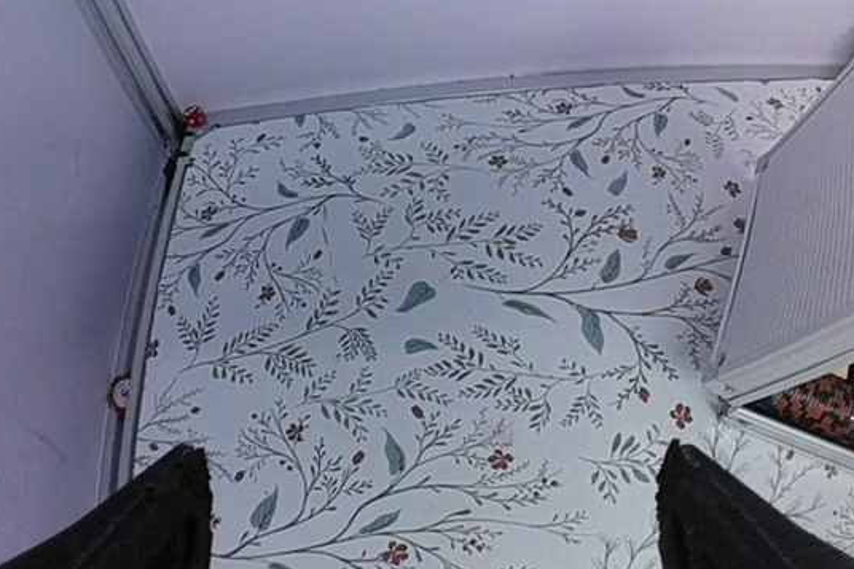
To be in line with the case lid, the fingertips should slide 7.7 inches right.
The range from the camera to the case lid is 8.2 inches.
